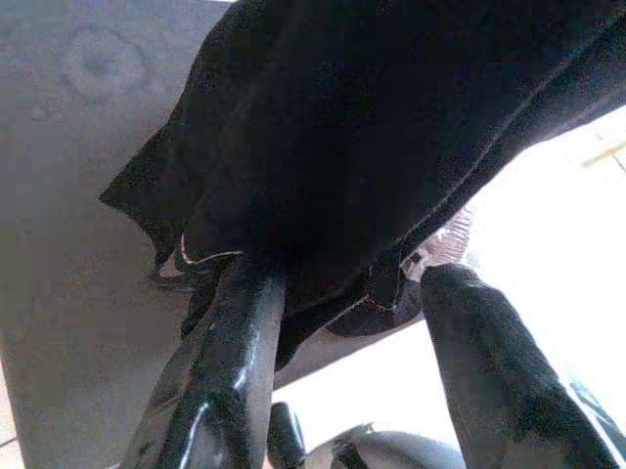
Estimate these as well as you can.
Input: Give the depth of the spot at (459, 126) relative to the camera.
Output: The distance from the camera to the spot at (459, 126) is 6.7 centimetres.
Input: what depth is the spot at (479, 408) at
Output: From where the picture was taken, the spot at (479, 408) is about 6.8 centimetres away.
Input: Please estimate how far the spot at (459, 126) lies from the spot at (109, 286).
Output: The segment joining the spot at (459, 126) and the spot at (109, 286) has a length of 36.4 centimetres.
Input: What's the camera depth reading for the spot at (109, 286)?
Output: Measured from the camera, the spot at (109, 286) is 35.7 centimetres away.
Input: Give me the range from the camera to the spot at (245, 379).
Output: The distance between the camera and the spot at (245, 379) comes out to 6.1 centimetres.
